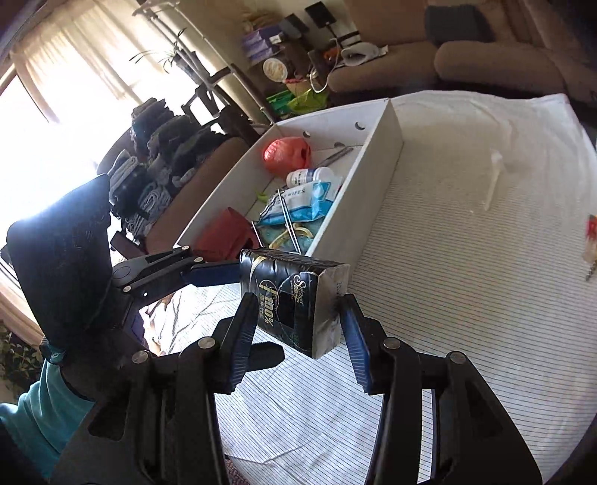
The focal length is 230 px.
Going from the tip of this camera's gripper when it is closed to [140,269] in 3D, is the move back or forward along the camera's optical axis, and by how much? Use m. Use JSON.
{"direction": "forward", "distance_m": 0.020}

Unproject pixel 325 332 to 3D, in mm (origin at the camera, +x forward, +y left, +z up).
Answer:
(118, -16, -50)

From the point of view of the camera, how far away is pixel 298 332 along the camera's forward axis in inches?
4.69

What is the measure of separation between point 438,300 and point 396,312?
0.052 meters

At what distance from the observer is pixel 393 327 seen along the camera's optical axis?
23.3 centimetres

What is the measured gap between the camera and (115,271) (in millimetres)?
142

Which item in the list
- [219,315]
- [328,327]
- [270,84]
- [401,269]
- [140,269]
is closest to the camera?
[328,327]

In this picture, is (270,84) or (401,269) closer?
(401,269)

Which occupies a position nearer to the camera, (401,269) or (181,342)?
(401,269)

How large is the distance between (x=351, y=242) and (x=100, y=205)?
270 mm

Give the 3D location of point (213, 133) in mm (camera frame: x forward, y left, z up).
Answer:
(1073, 440, 566)

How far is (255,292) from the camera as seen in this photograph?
144mm

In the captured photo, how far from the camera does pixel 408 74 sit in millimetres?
739

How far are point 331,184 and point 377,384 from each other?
324 mm

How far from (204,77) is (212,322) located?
137.8 cm

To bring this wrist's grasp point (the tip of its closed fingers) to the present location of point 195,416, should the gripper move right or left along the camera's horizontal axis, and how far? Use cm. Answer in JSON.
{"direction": "left", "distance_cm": 2.8}

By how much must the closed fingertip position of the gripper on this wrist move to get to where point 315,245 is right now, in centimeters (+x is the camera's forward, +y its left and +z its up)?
(10.2, -1.8, 3.1)

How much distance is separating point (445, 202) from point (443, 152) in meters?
0.122

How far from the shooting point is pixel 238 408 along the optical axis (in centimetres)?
25.8

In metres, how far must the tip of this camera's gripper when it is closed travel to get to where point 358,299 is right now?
0.171

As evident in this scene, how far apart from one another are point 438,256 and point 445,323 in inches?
3.40

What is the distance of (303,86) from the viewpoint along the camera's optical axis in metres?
1.281

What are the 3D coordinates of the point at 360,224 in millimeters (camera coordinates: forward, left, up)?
(297, -84, 22)

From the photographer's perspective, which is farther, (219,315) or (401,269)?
(219,315)

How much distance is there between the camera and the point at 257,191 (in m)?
0.537

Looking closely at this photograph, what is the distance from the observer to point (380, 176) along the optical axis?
32.6 cm

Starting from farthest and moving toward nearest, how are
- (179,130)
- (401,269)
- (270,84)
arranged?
(270,84)
(179,130)
(401,269)
